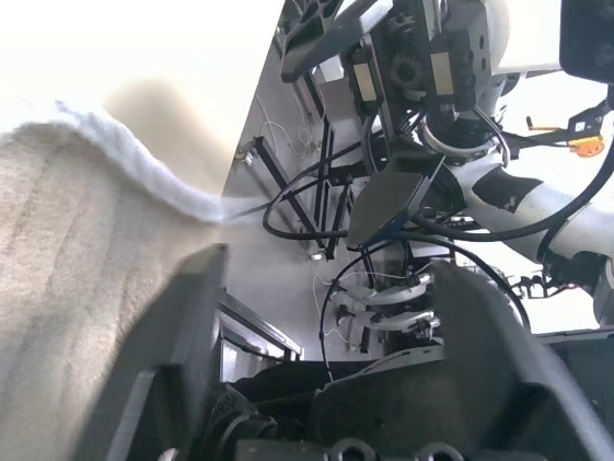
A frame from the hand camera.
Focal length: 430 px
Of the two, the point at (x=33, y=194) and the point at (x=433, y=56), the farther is the point at (x=433, y=56).
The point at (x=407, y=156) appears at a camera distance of 23.4 cm.
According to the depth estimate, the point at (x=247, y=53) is 34.5 cm from the camera.
